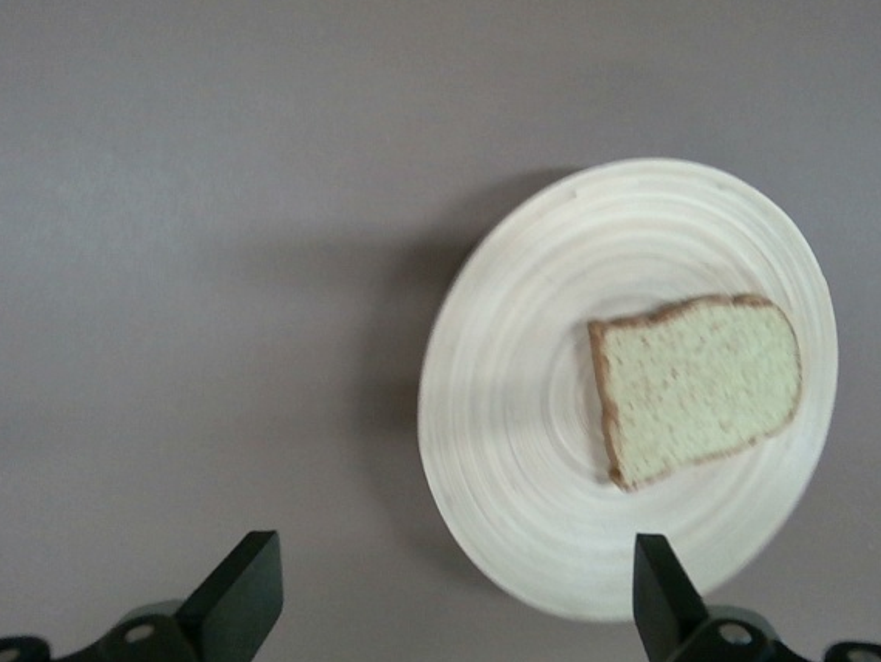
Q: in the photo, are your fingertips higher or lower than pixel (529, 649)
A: higher
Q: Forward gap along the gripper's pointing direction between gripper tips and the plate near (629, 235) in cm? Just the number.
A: 22.8
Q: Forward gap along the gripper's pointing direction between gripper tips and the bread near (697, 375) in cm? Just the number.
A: 24.5
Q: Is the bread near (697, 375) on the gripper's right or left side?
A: right
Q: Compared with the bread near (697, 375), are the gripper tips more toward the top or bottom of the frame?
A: bottom
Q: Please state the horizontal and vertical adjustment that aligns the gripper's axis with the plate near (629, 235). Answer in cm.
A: 9.6 to the right, then 11.0 up
